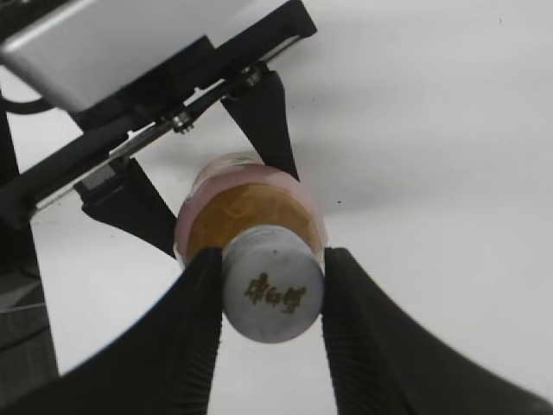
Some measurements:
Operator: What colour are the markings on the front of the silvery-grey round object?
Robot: Brown
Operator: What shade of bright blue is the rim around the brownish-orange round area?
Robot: The rim isn't blue; it is pale pink.
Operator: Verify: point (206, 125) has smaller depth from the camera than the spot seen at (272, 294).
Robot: no
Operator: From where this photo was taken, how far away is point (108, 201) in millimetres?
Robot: 176 millimetres
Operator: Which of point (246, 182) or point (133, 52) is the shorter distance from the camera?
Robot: point (133, 52)
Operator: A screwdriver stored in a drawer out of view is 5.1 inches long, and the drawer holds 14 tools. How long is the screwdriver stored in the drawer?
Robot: 5.1 inches
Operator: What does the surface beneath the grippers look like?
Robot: It is a plain, pale, whitish surface.
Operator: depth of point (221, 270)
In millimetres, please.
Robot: 115 millimetres
